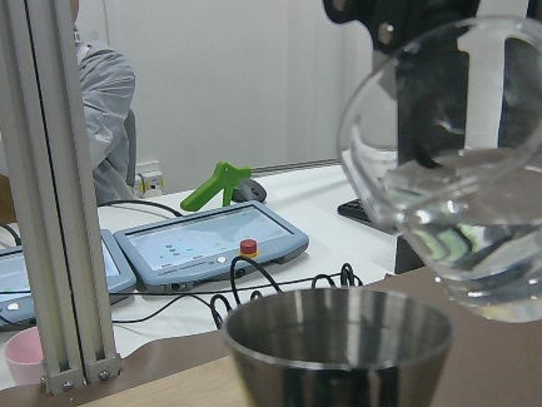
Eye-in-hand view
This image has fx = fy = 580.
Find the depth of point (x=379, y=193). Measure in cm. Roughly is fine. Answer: 16 cm.
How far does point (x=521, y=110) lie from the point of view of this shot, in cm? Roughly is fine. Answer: 14 cm.
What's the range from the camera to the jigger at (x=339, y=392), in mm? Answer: 119 mm.
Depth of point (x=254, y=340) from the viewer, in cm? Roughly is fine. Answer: 13 cm.
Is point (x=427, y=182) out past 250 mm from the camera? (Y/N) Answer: N.
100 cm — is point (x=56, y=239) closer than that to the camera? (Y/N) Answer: Y.
